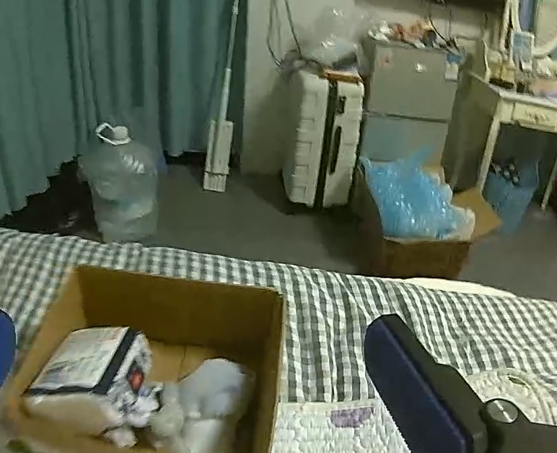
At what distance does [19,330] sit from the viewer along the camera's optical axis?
1.525ft

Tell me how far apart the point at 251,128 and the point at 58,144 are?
0.965 m

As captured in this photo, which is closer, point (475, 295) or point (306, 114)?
point (475, 295)

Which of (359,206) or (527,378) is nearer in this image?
(527,378)

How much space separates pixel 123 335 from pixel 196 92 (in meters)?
1.925

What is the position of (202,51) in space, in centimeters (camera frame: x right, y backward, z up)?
(-35.1, -202.2, 84.5)

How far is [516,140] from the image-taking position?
2049 mm

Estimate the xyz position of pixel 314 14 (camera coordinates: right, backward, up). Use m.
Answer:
(0.194, -1.876, 0.956)

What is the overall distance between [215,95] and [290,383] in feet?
6.072

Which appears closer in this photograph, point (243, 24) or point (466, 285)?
point (466, 285)

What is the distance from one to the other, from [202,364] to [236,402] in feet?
0.196

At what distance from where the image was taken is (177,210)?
6.432ft

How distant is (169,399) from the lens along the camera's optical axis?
1.277ft

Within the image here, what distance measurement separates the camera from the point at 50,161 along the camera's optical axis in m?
1.895

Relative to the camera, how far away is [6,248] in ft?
1.897

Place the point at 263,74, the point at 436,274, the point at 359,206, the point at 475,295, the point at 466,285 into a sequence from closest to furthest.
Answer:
the point at 475,295 → the point at 466,285 → the point at 436,274 → the point at 359,206 → the point at 263,74

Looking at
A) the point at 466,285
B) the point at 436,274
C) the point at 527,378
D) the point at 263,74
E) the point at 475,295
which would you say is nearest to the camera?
the point at 527,378

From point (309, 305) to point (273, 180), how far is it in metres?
1.727

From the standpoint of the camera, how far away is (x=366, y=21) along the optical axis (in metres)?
1.807

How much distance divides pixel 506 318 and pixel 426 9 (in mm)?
1732

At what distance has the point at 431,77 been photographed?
168.4 cm

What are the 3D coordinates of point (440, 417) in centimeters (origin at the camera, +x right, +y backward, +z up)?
(3.4, -7.9, -3.8)

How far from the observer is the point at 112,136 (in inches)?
61.44
